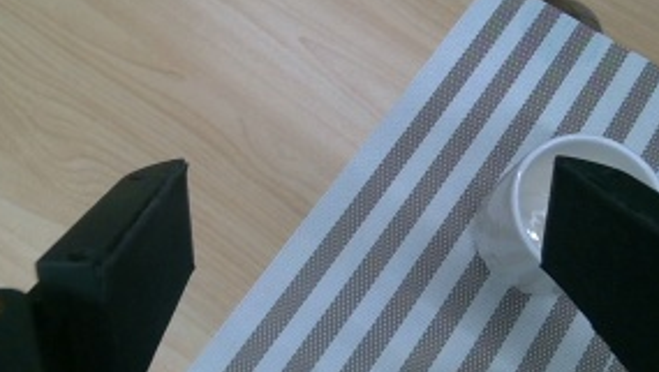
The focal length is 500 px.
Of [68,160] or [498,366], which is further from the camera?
[68,160]

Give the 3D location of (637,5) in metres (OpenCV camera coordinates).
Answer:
(0.190, -0.111, 0.303)

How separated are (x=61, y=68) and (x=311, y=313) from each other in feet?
0.674

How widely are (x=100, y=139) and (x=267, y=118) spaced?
0.095m

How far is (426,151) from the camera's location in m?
0.279

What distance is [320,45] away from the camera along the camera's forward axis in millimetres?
296

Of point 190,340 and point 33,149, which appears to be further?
point 33,149

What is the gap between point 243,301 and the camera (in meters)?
0.259

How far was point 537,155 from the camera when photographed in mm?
207

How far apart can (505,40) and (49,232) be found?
11.03 inches

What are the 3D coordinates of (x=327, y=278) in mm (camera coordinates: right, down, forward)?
(-1, 47, 261)

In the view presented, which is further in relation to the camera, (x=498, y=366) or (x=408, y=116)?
(x=408, y=116)

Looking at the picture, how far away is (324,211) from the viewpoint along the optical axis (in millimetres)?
270

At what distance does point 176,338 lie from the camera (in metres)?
0.254

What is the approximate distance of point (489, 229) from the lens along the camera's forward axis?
0.234 meters

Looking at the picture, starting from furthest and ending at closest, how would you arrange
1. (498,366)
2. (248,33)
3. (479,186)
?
(248,33) > (479,186) > (498,366)

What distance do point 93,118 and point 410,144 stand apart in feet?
0.596

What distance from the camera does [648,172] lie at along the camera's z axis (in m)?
0.203

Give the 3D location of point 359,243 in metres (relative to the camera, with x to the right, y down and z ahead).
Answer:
(0.016, 0.030, 0.266)

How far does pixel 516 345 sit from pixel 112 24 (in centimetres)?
29.2

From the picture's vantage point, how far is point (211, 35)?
299 millimetres

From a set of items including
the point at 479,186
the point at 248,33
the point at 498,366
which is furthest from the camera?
the point at 248,33

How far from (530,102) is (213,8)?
0.650ft
